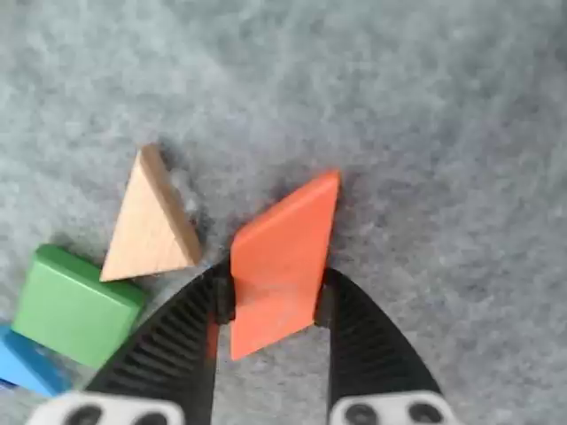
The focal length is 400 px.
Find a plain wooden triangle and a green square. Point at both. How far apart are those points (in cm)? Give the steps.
Plain wooden triangle: pixel (151, 222), depth ≈ 11.4 cm
Green square: pixel (73, 305), depth ≈ 13.1 cm
Difference across the image ≈ 4.1 cm
Depth difference = 13.1 − 11.4 = 1.7 cm
Distance = √(difference across the image² + depth difference²) = √(4.1² + 1.7²) = 4.4 cm
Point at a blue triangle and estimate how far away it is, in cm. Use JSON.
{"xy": [26, 367], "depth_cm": 14.6}
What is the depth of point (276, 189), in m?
0.111
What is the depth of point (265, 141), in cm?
10.5
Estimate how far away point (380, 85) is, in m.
0.095
